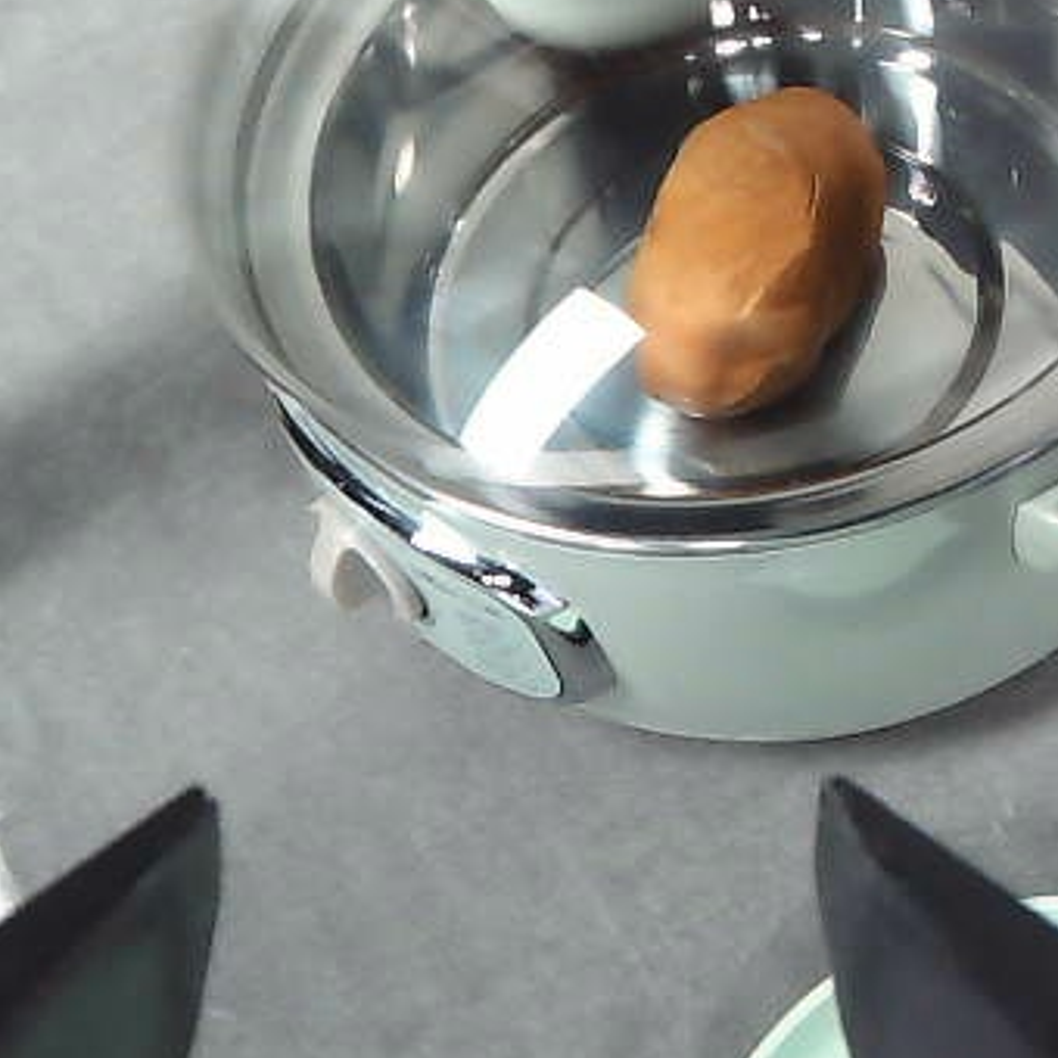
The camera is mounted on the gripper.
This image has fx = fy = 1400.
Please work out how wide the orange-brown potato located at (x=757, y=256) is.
6.0 cm.
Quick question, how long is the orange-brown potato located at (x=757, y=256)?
8.9 cm.
